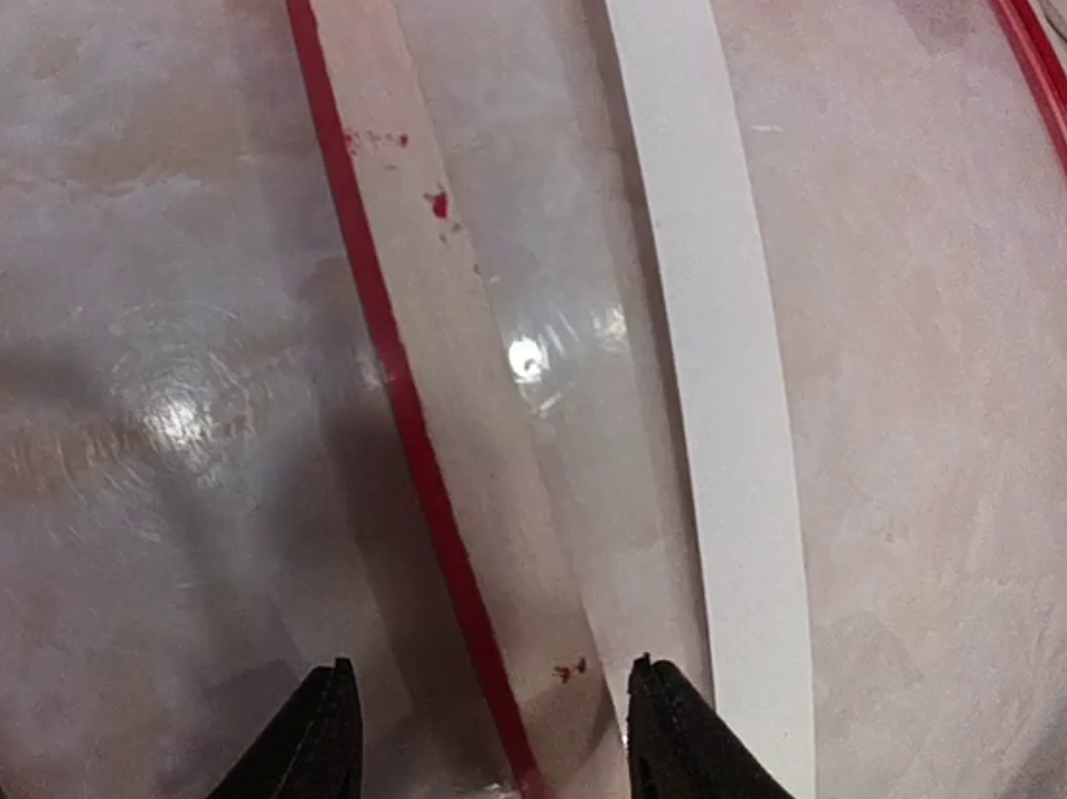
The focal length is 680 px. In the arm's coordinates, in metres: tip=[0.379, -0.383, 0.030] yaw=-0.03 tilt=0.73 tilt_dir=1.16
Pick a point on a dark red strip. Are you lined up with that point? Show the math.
Dark red strip: pixel (334, 145)
Where the gripper would land if it went straight down: (457, 668)
Offset right in the image: about -0.024 m
Offset up in the image: about 0.095 m
Image right, in the arm's axes = (cos(yaw), sin(yaw)) = (cos(-0.03), sin(-0.03)) = (1.000, -0.030)
Image up, in the arm's axes = (-sin(yaw), cos(yaw)) = (0.030, 1.000)
Move = offset right * image right + offset up * image up = -0.024 * (1.000, -0.030) + 0.095 * (0.030, 1.000) = (-0.021, 0.096) m
New position = tip + move = (0.379, -0.383) + (-0.021, 0.096) = (0.358, -0.287) m
Distance to move = sqrt((-0.021)^2 + 0.096^2) = 0.098 m
Lined up (within 0.02 m)? 0.098 >= 0.02, so no
